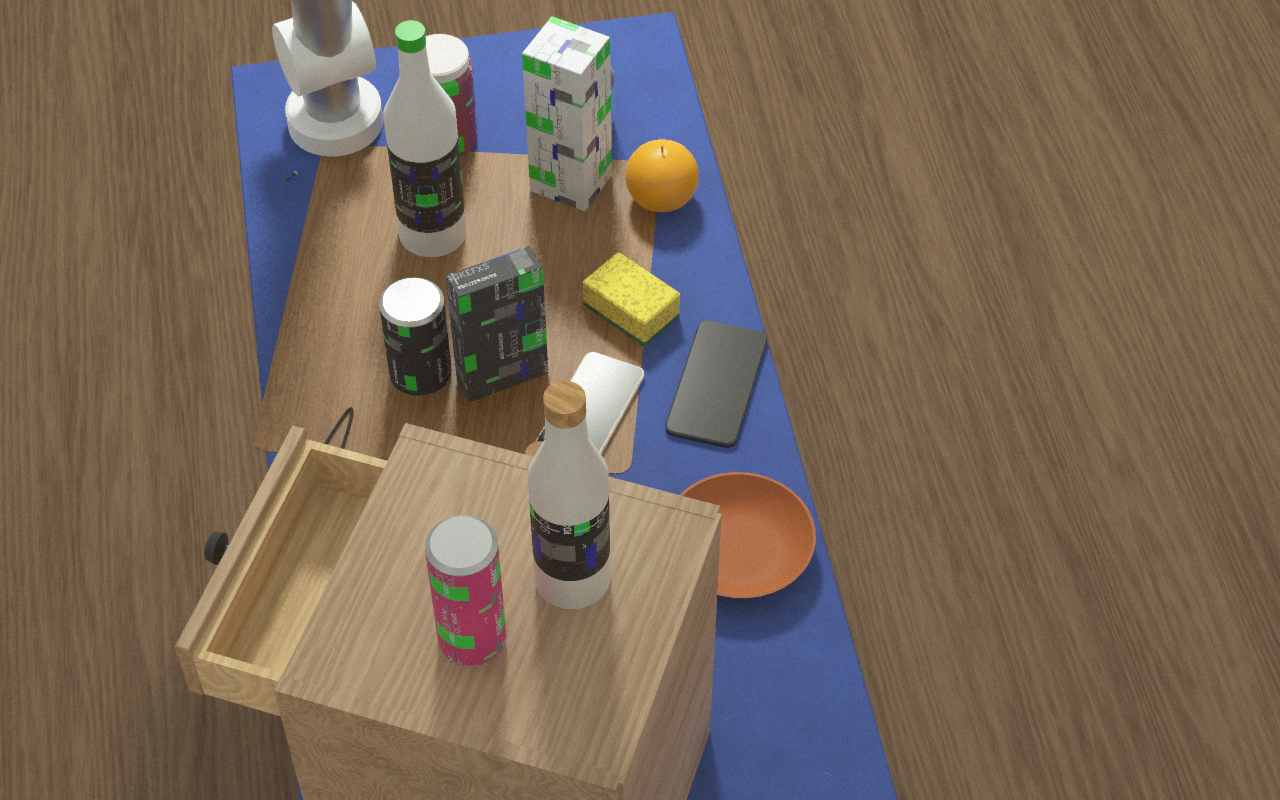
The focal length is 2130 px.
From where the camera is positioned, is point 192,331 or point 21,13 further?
point 21,13

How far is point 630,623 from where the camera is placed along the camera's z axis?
1658 millimetres

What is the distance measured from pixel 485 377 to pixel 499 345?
1.84 inches

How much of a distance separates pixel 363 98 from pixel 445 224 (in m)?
0.236

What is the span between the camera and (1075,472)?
3134 mm

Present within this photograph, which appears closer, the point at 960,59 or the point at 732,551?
the point at 732,551

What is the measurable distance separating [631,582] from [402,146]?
28.83 inches

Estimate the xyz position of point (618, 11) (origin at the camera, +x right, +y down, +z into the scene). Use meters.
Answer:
(-0.038, -0.683, 3.747)

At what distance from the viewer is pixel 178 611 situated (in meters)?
2.986

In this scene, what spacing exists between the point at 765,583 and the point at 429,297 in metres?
0.449

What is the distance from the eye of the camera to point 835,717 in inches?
79.28

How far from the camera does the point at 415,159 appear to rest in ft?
7.373

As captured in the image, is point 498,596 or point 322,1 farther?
point 322,1

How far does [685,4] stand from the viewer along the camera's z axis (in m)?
3.759

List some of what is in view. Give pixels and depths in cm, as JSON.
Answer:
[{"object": "bowl", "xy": [757, 532], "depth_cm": 213.8}]

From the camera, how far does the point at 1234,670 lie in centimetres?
292.8

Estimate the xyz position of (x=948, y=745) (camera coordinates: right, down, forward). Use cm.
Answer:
(41.3, 46.3, 285.7)

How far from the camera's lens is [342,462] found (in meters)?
1.798
